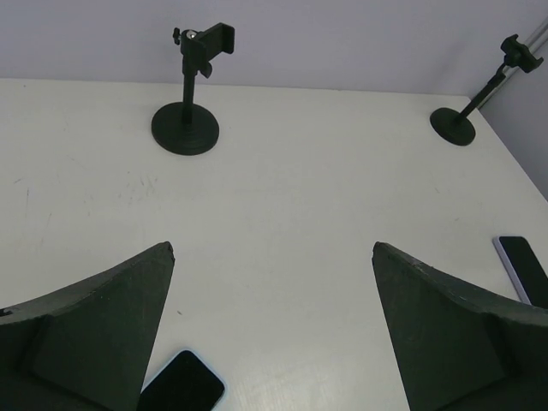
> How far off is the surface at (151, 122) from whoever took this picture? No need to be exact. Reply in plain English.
The z-distance from the camera to the surface at (151, 122) is 556 mm.
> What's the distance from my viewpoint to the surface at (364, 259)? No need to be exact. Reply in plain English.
Seen from the camera, the surface at (364, 259) lies at a depth of 531 mm.
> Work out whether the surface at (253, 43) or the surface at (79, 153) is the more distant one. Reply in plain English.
Of the surface at (253, 43) and the surface at (79, 153), the one sitting further away is the surface at (253, 43).
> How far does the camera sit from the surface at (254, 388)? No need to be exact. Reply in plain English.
From the lens, the surface at (254, 388) is about 396 mm away.
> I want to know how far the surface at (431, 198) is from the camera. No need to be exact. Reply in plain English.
The depth at the surface at (431, 198) is 645 mm.
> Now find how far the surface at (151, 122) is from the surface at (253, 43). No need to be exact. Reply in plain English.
The surface at (253, 43) and the surface at (151, 122) sit about 233 mm from each other.
